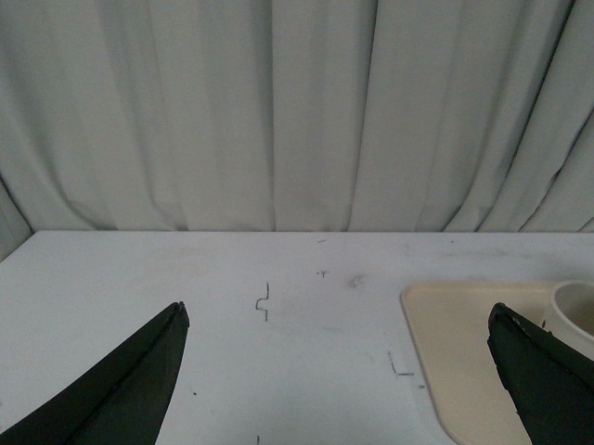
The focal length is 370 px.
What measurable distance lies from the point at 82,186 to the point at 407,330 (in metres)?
0.505

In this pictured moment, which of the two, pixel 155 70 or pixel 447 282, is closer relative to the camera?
pixel 155 70

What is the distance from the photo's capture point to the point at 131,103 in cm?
47.4

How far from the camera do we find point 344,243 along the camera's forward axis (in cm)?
58.4

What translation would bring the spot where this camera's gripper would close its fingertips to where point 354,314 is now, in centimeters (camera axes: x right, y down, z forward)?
(6.1, 8.5, 35.0)

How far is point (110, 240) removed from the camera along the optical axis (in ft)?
1.923

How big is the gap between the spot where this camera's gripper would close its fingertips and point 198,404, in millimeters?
305

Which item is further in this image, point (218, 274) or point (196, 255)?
point (196, 255)

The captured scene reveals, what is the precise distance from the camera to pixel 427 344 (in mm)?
411

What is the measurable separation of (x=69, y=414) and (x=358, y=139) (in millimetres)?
483

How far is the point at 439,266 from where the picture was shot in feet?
1.758

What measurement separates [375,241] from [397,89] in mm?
234

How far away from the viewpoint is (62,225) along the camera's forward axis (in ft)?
1.981

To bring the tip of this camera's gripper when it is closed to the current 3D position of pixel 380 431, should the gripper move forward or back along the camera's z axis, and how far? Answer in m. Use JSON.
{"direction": "forward", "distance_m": 0.226}

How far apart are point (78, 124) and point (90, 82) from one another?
0.224ft

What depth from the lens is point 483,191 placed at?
558 mm

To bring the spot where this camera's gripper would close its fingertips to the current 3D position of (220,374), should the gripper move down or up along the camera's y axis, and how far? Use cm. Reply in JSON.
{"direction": "down", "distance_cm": 12.9}

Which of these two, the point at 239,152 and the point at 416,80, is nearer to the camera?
the point at 416,80

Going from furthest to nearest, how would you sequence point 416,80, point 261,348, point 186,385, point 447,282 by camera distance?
1. point 447,282
2. point 416,80
3. point 261,348
4. point 186,385

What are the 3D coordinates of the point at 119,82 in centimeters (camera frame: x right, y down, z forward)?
(-22.0, -18.0, 45.5)

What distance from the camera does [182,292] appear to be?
0.485 metres

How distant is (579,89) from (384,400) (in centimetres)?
44.5

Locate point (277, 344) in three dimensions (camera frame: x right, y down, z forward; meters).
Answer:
(-0.022, 0.130, 0.412)

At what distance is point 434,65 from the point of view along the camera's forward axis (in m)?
0.447

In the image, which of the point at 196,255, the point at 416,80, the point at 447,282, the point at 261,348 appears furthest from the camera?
the point at 196,255

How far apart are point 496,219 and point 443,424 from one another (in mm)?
379

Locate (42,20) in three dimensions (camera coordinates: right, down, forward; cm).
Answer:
(-29.3, -23.8, 42.3)
